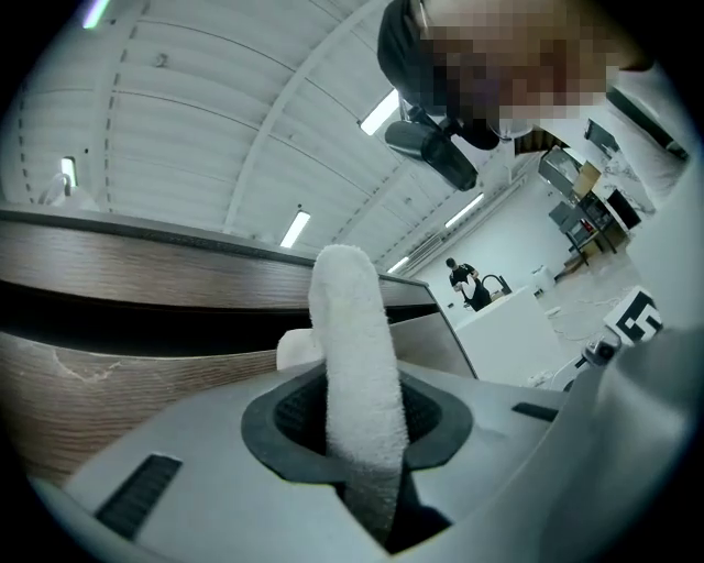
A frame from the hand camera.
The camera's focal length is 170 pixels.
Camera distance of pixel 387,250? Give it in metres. 4.633
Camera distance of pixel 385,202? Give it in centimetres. 310.4
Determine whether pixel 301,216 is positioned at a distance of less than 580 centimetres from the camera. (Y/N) Y
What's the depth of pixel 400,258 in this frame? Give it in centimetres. 488.5
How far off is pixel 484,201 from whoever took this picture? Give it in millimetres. 3745
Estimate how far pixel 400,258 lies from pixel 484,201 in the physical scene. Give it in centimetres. 303.5
